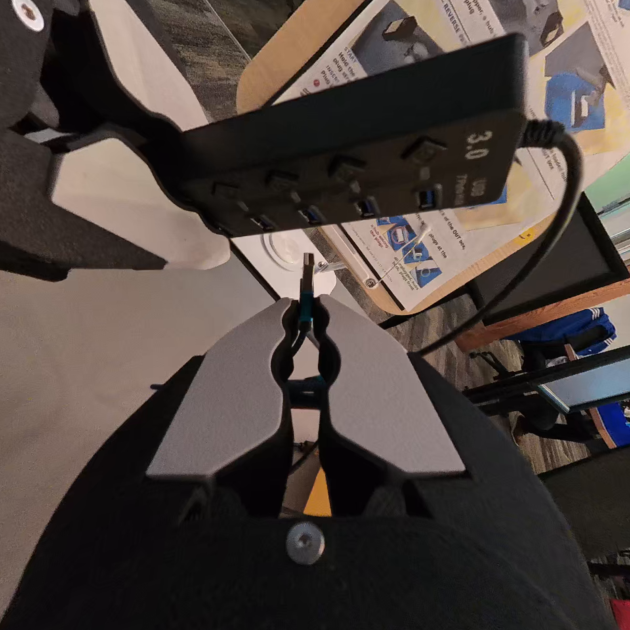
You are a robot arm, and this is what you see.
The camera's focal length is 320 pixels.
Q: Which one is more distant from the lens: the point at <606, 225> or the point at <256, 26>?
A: the point at <606, 225>
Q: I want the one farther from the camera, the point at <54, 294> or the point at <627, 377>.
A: the point at <627, 377>
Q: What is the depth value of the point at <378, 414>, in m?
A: 0.077 metres
